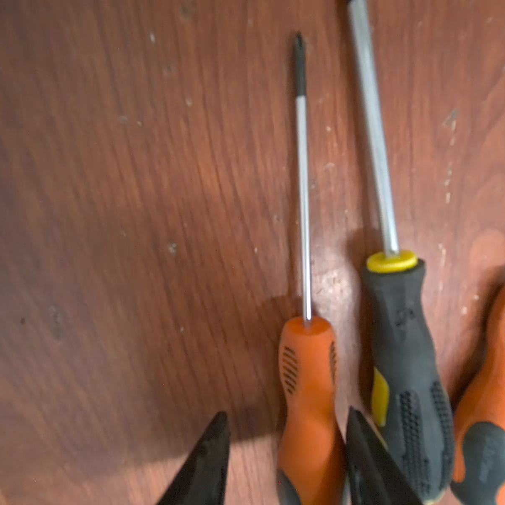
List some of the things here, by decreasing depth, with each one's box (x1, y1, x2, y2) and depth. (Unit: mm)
black yellow screwdriver: [347, 0, 454, 502]; 88 mm
orange screwdriver: [277, 33, 346, 505]; 86 mm

